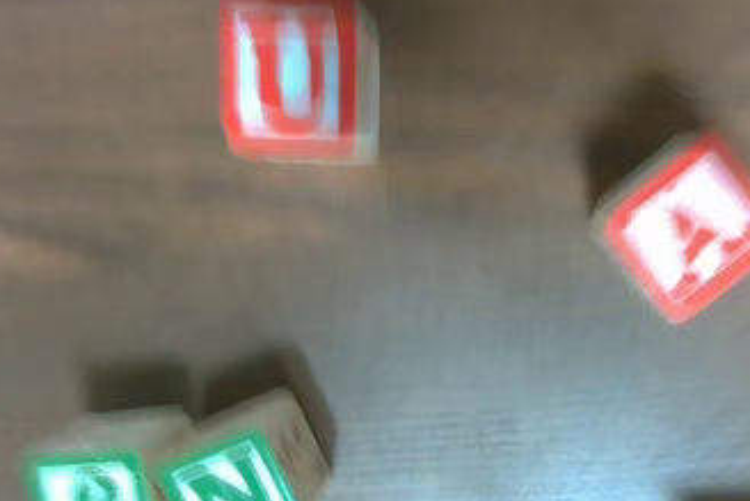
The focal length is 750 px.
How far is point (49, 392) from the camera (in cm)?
21.2
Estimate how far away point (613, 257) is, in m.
0.199
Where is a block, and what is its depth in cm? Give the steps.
Pixel: (687, 223)
Endpoints: (640, 167), (737, 283)
Size in pixels = √((737 - 640)² + (283 - 167)²) = 151 px
Actual size ≈ 3.4 cm
Depth = focal length × actual size / size in pixels = 750 × 3.4 / 151 = 16.9 cm
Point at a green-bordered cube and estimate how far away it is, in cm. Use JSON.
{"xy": [243, 481], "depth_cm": 18.2}
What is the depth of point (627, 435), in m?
0.208
